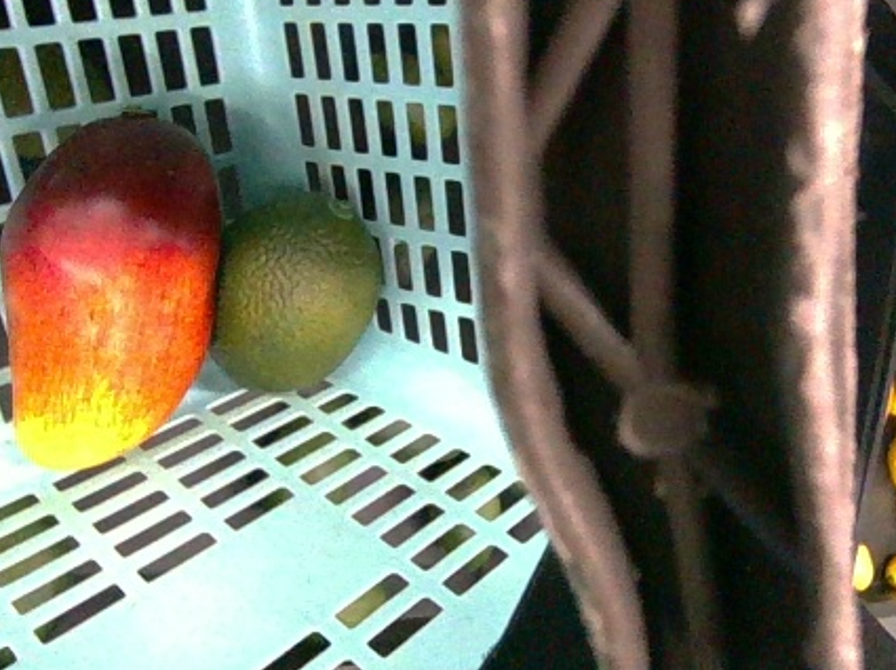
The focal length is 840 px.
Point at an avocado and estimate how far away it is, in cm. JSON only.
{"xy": [294, 291], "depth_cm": 28.2}
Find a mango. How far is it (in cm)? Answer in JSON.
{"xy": [110, 283], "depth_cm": 23.4}
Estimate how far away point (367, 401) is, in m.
0.330
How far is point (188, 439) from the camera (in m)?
0.306
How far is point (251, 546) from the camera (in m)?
0.263
